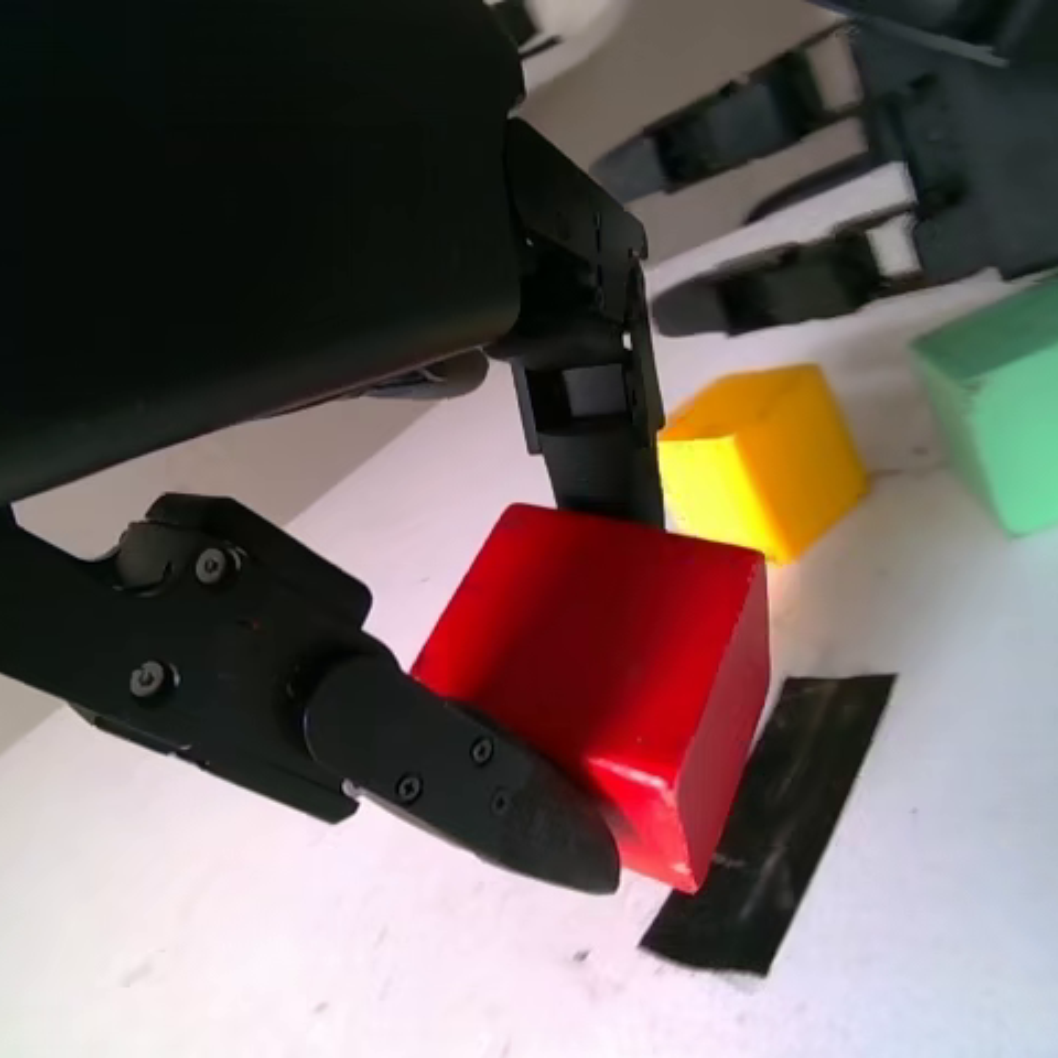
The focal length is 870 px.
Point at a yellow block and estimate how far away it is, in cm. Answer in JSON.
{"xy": [763, 472], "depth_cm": 24.2}
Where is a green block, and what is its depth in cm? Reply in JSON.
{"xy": [1037, 380], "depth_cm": 19.5}
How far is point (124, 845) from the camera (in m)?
0.335
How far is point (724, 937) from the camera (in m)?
0.159
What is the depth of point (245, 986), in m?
0.225
